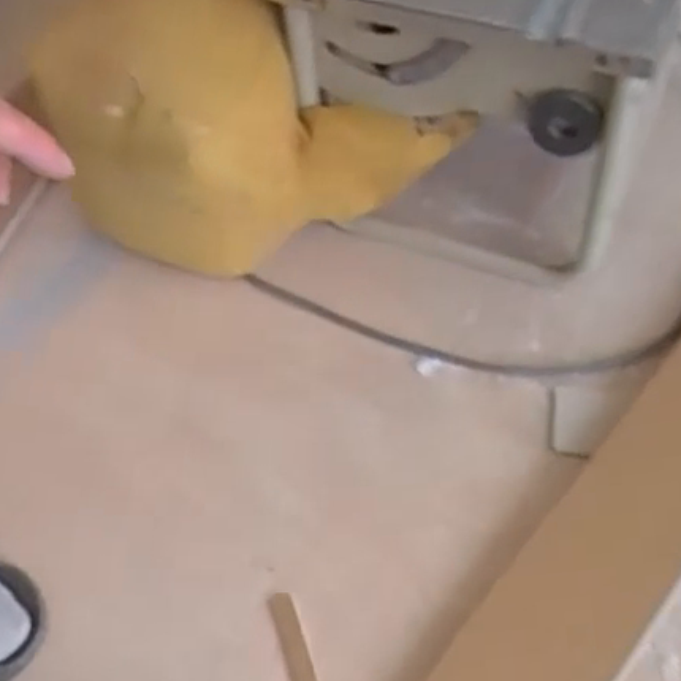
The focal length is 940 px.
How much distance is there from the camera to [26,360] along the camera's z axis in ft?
2.915

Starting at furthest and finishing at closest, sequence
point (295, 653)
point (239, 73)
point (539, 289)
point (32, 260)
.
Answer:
1. point (32, 260)
2. point (539, 289)
3. point (239, 73)
4. point (295, 653)

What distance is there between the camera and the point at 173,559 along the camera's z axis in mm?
755

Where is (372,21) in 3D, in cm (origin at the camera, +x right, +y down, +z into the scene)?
(2.6, -25.7, 74.8)

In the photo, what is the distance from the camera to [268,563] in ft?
2.423

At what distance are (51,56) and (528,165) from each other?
1.578ft

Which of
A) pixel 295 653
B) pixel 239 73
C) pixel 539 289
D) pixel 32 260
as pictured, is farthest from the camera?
pixel 32 260

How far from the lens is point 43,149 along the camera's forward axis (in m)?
0.383

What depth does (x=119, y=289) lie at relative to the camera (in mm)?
917

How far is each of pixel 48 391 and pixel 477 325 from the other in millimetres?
401

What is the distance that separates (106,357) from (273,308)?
6.37 inches

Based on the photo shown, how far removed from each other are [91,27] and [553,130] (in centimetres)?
44.9

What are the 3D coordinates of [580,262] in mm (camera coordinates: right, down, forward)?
(217, -71, 858)

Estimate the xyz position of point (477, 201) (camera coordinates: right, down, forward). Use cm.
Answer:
(14.1, -14.3, 97.0)

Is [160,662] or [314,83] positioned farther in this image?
[314,83]

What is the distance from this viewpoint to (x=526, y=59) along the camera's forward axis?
0.704 meters

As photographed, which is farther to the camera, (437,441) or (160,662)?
(437,441)

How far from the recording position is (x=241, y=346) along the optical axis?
2.837 ft

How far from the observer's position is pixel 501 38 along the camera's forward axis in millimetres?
691

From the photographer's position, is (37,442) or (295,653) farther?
(37,442)

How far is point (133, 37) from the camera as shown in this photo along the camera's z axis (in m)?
0.815

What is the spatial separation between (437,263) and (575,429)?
0.215 meters

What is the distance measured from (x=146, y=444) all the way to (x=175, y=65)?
324 mm
